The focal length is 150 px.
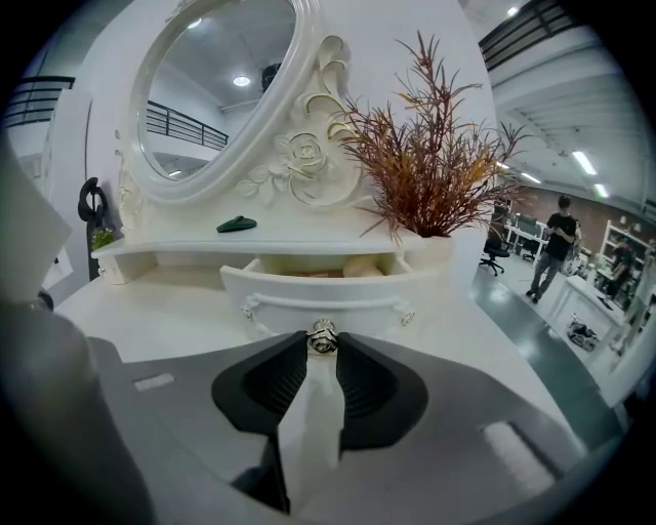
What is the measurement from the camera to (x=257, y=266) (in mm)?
143

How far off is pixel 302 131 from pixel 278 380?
289 mm

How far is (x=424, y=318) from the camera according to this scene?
0.16m

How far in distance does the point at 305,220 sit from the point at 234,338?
173mm

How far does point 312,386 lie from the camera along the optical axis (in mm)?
102

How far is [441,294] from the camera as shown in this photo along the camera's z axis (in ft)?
0.65

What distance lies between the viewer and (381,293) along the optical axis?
0.360 ft

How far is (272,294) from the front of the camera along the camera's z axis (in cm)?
11.2

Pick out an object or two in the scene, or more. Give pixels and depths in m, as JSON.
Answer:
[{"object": "dried reddish plant", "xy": [426, 163], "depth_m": 0.138}, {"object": "small drawer", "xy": [325, 286], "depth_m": 0.107}]

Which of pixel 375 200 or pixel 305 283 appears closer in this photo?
pixel 305 283

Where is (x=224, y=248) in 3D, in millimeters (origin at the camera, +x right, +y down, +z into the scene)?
(-108, -11, 147)

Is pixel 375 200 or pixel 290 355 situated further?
pixel 375 200

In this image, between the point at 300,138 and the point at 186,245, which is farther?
the point at 300,138

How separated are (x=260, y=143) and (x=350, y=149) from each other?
0.14 metres

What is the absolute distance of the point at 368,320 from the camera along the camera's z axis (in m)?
0.11

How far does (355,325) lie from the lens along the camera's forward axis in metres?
0.11

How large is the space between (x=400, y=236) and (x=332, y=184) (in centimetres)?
14.2

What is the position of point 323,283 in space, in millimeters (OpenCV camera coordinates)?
(-3, 17, 107)
